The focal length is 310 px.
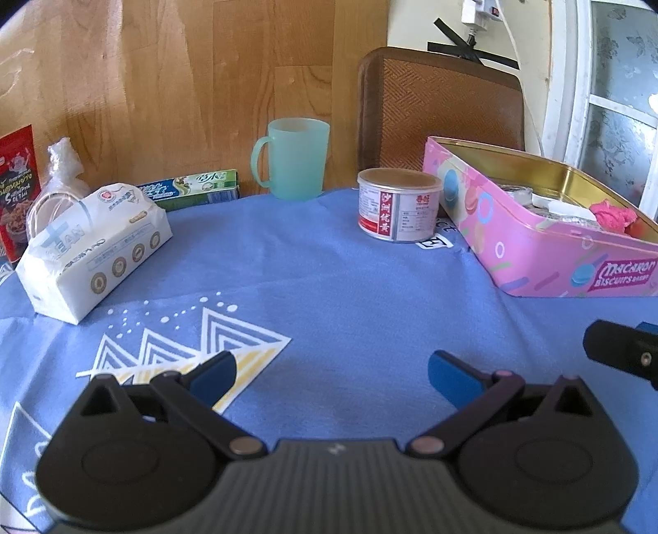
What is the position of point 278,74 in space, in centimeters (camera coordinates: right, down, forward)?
(-7.7, -29.2, 39.7)

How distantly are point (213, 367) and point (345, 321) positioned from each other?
0.342ft

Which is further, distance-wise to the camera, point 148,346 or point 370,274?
point 370,274

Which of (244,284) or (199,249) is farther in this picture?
(199,249)

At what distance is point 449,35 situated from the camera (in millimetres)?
400

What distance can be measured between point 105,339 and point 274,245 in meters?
0.171

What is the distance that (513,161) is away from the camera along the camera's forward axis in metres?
0.444

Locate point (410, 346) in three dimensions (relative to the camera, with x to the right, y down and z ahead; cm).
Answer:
(4.9, 4.8, 17.9)

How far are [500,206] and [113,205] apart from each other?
342mm

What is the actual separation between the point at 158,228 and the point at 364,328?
22.6 cm

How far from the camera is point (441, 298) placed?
0.215 metres

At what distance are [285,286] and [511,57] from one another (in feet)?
2.101

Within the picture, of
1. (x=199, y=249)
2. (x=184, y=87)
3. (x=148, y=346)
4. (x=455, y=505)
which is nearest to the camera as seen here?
(x=455, y=505)

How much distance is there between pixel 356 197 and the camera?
39.7 cm

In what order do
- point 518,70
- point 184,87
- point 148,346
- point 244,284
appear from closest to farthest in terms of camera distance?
1. point 148,346
2. point 244,284
3. point 184,87
4. point 518,70

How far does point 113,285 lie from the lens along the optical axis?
0.222 metres

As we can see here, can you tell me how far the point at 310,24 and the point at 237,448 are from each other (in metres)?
0.507

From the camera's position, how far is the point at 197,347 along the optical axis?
0.579 ft

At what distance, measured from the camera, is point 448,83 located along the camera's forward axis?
426 mm

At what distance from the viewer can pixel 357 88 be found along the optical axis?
0.420 metres

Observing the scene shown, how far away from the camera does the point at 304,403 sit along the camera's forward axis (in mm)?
146

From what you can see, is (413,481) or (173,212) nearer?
(413,481)

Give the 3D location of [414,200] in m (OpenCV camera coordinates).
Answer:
(0.077, -0.061, 0.269)
